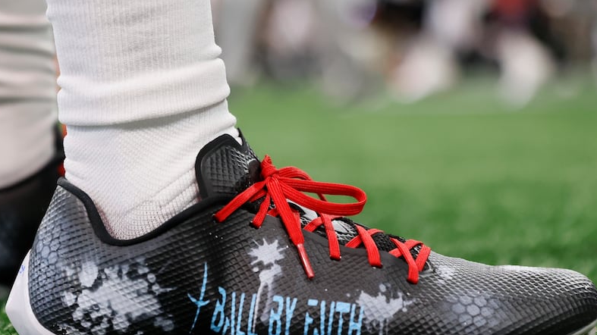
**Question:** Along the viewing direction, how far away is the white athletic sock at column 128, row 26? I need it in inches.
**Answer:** about 30.0 in

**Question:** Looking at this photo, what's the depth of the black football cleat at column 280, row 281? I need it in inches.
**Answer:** about 30.1 in

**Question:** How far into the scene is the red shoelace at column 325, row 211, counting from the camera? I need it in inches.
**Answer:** about 31.7 in

